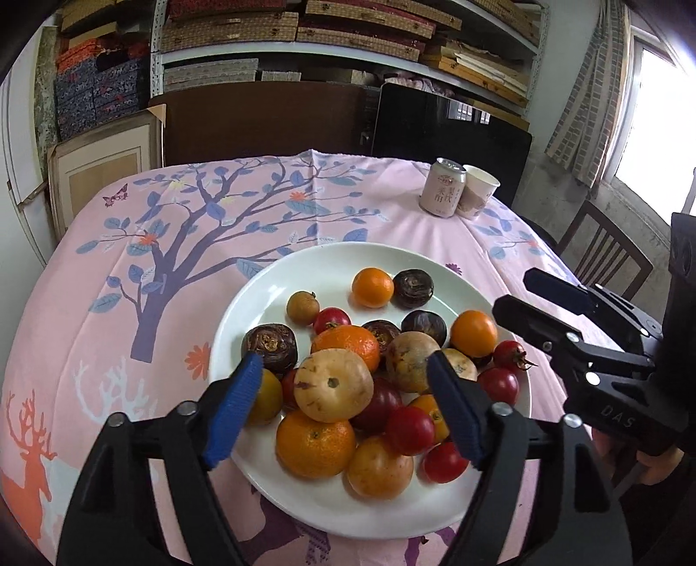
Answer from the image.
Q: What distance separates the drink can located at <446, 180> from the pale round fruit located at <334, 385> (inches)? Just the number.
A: 14.8
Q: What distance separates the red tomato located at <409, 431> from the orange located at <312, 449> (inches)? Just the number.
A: 2.1
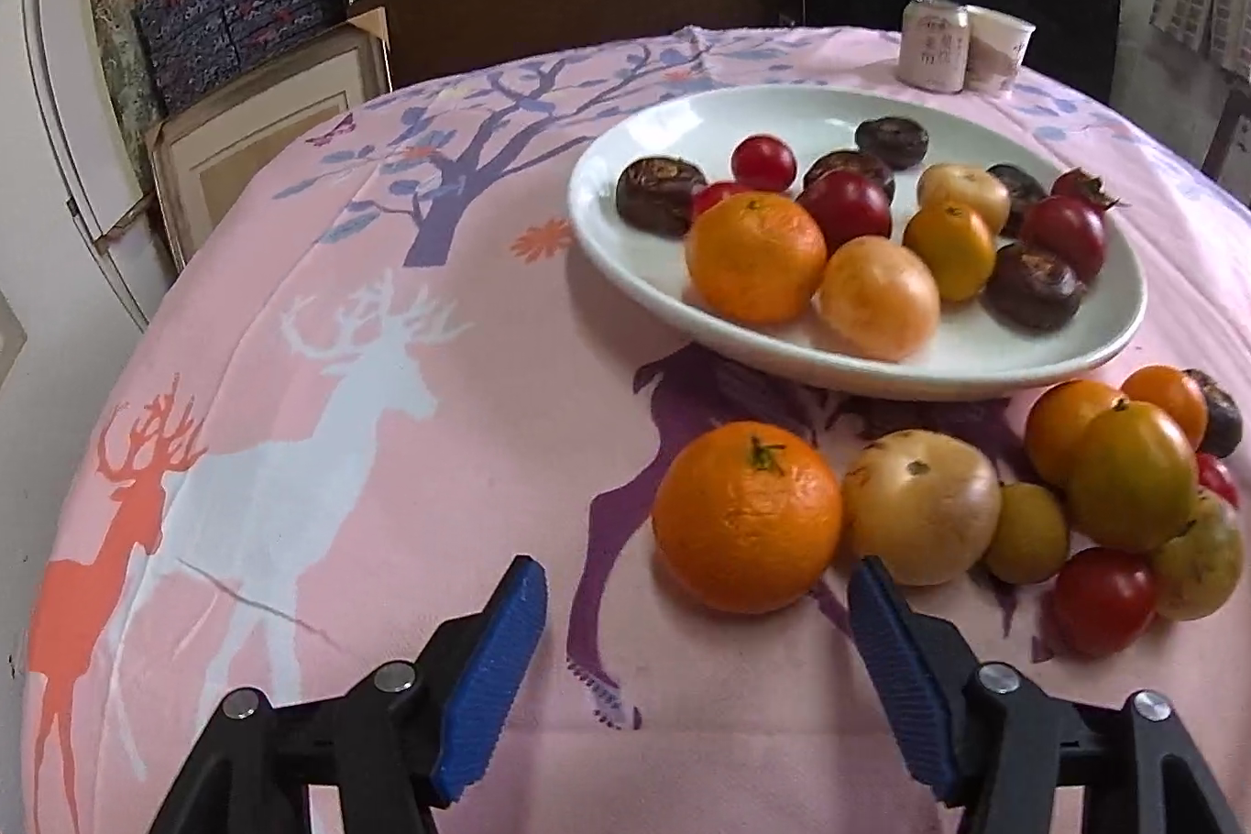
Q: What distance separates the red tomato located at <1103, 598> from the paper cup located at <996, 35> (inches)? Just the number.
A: 20.3
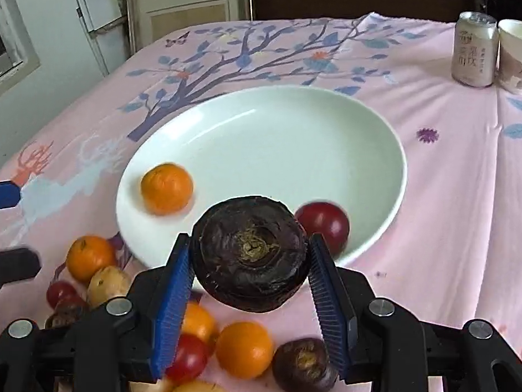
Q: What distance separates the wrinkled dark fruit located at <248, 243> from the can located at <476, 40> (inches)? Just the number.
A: 16.1
